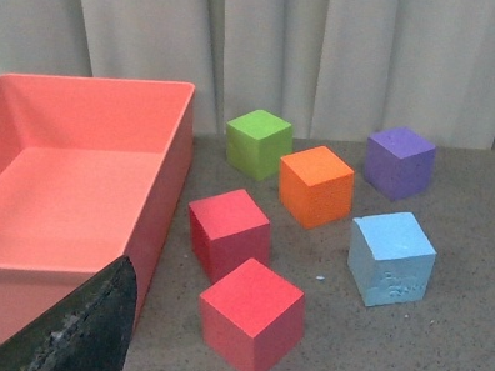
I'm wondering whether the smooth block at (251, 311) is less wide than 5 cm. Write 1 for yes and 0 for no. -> 0
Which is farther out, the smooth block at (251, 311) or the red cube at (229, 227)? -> red cube
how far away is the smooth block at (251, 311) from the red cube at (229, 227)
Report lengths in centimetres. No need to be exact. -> 10
